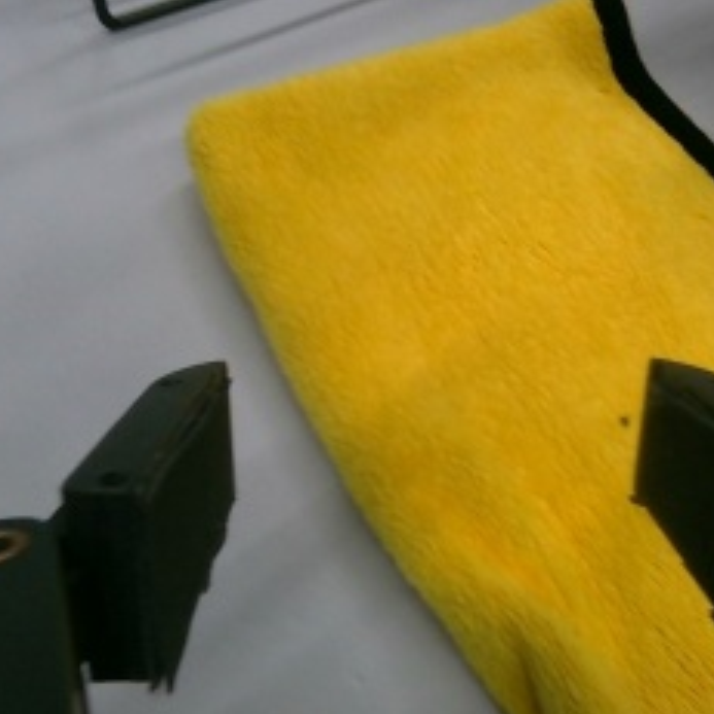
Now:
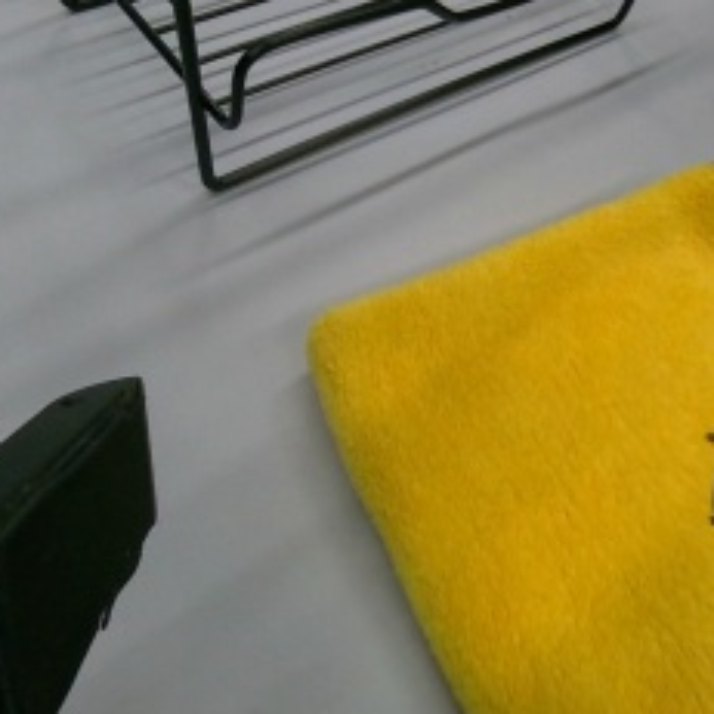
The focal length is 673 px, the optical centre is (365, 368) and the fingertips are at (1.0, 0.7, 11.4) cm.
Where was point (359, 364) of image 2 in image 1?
[231, 147]
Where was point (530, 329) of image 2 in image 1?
[399, 127]
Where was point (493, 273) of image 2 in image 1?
[363, 74]
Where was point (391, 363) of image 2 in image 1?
[261, 148]
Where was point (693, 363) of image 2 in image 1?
[557, 162]
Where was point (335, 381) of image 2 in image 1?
[207, 162]
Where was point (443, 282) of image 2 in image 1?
[313, 79]
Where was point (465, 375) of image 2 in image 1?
[334, 163]
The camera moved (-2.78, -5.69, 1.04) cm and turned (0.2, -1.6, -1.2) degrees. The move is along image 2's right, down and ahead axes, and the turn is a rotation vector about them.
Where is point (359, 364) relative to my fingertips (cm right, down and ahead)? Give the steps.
Same point in image 1: (231, 147)
Lens distortion: small
Corrected for the turn = (231, 147) rotated by (-0.2, 1.6, 1.2) degrees = (255, 148)
Shift in y = 148 - 364 = -216 px
Pixels from centre = 148 - 368 = -220 px
Depth = (focal length * move down - pixels from centre * move ahead) / shift = (673 * (-5.69) - (-220) * 1.04) / (-216) = (-3829.37 - (-228.8)) / (-216) = -3600.57 / (-216) = 16.7 cm
Right of the camera = (x - centre x) * depth / focal length = (359 - 365) * 16.7 / 673 = -0.1 cm
Down from the camera = (y - centre y) * depth / focal length = (364 - 368) * 16.7 / 673 = -0.1 cm
From the fingertips = (right, down, depth) - fingertips = (-0.1, -0.1, 16.7) - (1.0, 0.7, 11.4) = (-1.1, -0.8, 5.3) cm
Would the fingertips close on that exact spot? no
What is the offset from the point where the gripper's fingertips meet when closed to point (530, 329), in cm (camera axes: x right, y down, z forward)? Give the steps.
Same point in image 1: (399, 127)
Lens distortion: small
Corrected for the turn = (399, 127) rotated by (-0.2, 1.6, 1.2) degrees = (423, 130)
Shift in y = 130 - 329 = -199 px
Pixels from centre = 130 - 368 = -238 px
Depth = (focal length * move down - pixels from centre * move ahead) / shift = (673 * (-5.69) - (-238) * 1.04) / (-199) = (-3829.37 - (-247.52)) / (-199) = -3581.85 / (-199) = 18.0 cm
Right of the camera = (x - centre x) * depth / focal length = (530 - 365) * 18.0 / 673 = 4.4 cm
Down from the camera = (y - centre y) * depth / focal length = (329 - 368) * 18.0 / 673 = -1.0 cm
From the fingertips = (right, down, depth) - fingertips = (4.4, -1.0, 18.0) - (1.0, 0.7, 11.4) = (3.4, -1.7, 6.6) cm
Would the fingertips close on that exact spot? no
